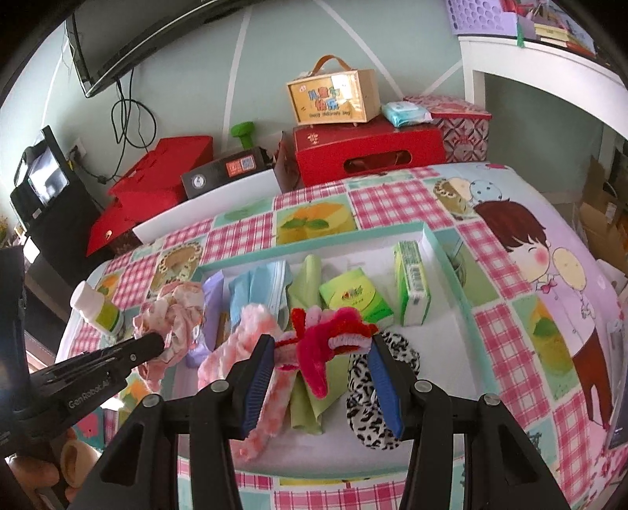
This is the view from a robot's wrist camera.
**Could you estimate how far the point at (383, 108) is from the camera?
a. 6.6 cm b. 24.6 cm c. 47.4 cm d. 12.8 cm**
c. 47.4 cm

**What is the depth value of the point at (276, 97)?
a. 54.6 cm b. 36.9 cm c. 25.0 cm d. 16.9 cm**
a. 54.6 cm

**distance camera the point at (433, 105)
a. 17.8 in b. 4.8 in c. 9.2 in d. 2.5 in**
a. 17.8 in

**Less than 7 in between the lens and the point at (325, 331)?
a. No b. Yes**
b. Yes

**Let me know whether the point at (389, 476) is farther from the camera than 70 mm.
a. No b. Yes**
b. Yes

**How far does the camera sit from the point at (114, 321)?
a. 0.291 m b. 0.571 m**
a. 0.291 m

